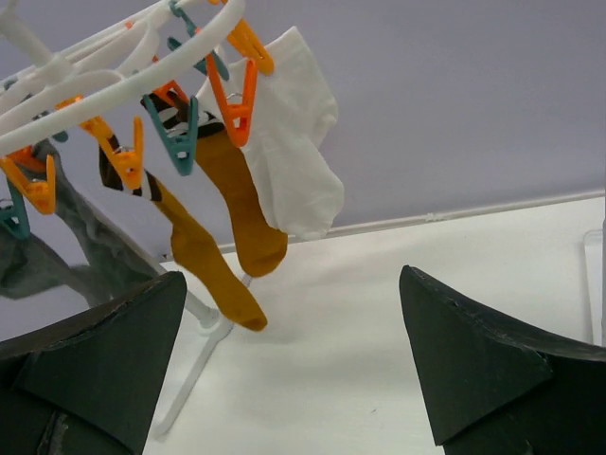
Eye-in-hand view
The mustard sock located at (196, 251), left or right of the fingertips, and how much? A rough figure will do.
That's 4 in left.

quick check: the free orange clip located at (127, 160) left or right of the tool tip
Left, I think.

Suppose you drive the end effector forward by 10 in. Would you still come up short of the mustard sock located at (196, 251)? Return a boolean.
False

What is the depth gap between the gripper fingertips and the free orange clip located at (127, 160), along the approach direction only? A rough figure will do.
It's 6 in.

